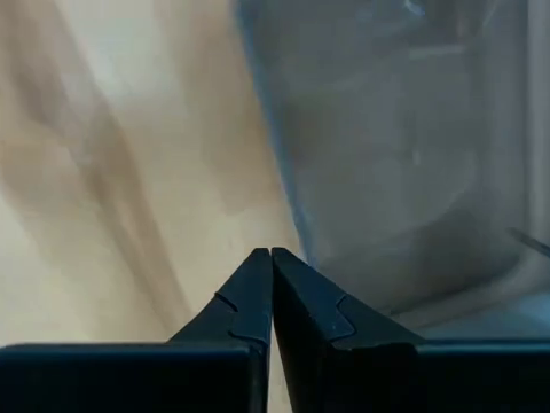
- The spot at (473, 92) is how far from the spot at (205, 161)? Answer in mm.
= 125
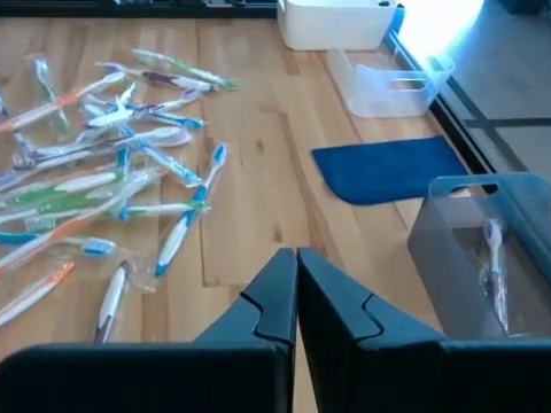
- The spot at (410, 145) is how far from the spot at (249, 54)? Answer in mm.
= 313
